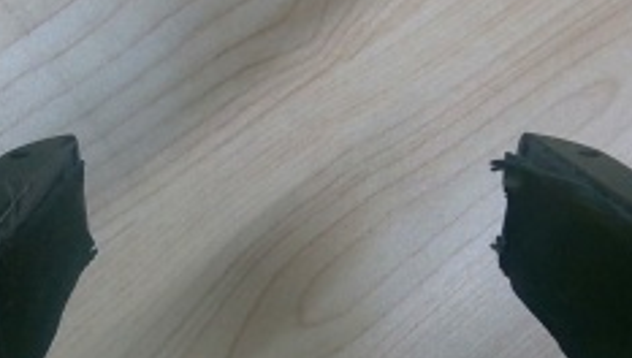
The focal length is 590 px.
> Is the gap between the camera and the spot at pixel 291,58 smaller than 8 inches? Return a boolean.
true
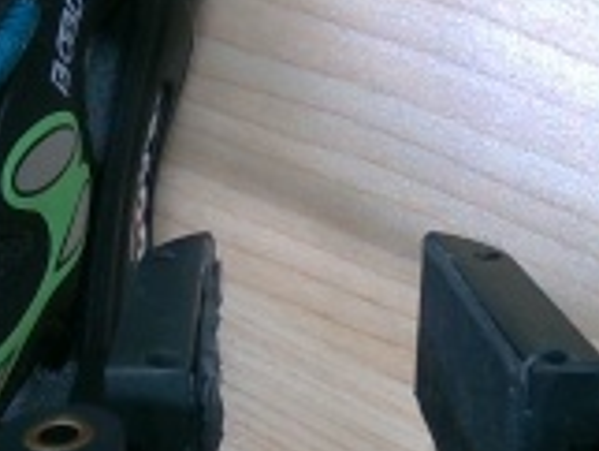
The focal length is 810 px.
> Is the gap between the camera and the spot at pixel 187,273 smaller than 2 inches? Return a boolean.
false
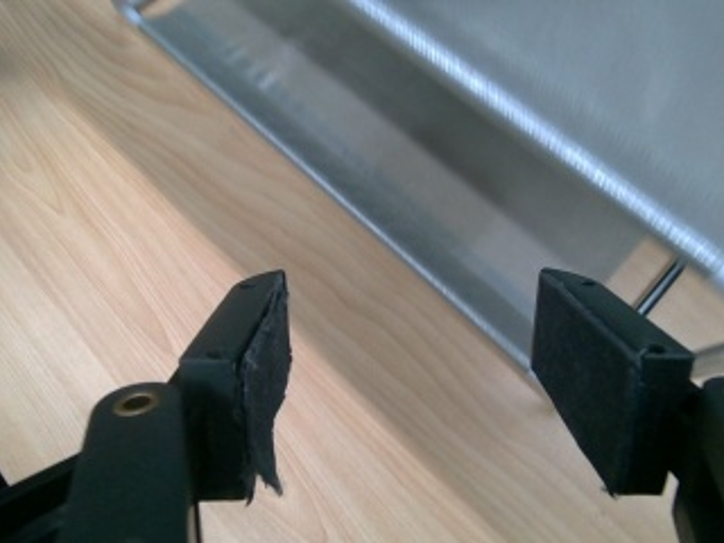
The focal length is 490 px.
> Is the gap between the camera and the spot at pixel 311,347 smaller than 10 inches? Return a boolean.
false
